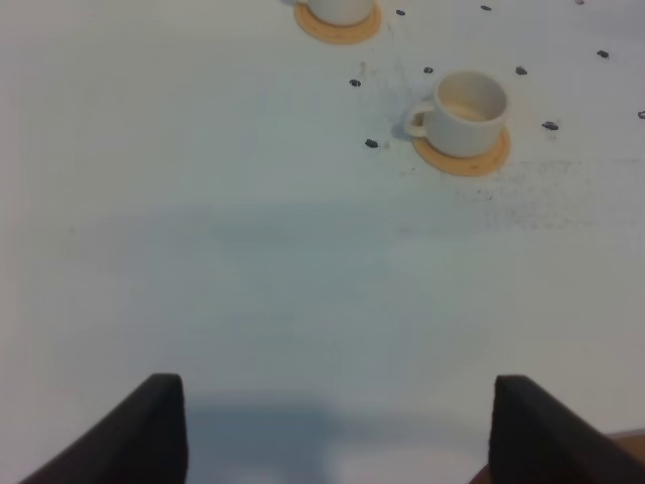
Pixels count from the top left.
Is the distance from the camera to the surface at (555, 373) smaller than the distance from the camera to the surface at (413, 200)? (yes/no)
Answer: yes
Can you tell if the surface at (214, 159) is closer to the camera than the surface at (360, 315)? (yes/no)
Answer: no
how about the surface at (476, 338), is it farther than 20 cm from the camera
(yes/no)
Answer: yes
